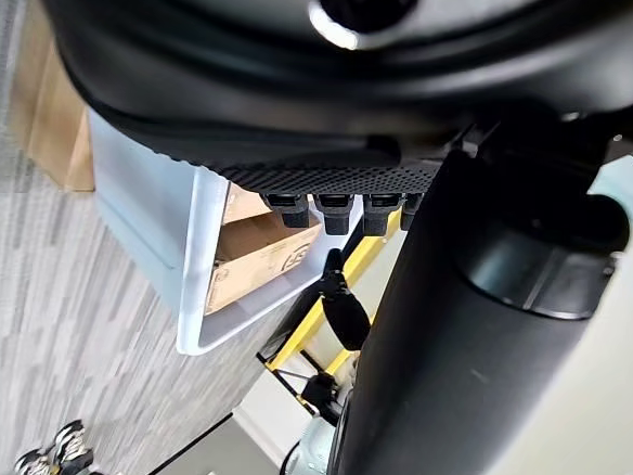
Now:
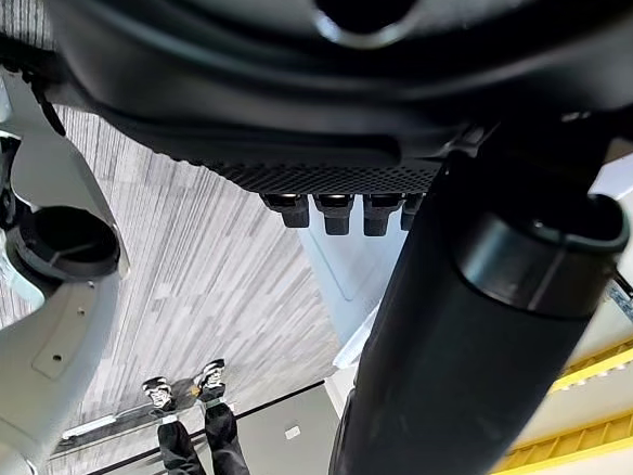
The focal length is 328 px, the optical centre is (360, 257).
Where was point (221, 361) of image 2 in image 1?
[78, 423]
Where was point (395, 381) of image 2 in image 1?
on the gripper
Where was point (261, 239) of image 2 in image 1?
[73, 246]
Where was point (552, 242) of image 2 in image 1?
on the gripper
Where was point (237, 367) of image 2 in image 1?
[107, 425]
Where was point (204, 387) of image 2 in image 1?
[62, 461]
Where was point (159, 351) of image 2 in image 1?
out of view
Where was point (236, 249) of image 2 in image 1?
[39, 265]
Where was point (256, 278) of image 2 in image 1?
[85, 300]
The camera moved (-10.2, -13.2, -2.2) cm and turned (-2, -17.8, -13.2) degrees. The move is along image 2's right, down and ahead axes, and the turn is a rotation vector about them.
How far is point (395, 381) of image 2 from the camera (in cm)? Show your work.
Match in image 1: it moves with the camera, so can't triangulate
Depth by eye ≈ 7.1 cm
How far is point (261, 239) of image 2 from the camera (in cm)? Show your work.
Match in image 1: (73, 246)
Lens distortion: small
With the camera's turn undone = (73, 246) rotated by (2, 17.8, 13.2) degrees = (226, 194)
Shift in y = 194 - 239 = -45 px
Pixels from centre = 194 - 257 = -63 px
Depth = (focal length · move down - pixels from centre · move ahead) / shift = (328 · (-13.2) - (-63) · (-2.2)) / (-45) = (-4329.6 - 138.6) / (-45) = -4468.2 / (-45) = 99.3 cm
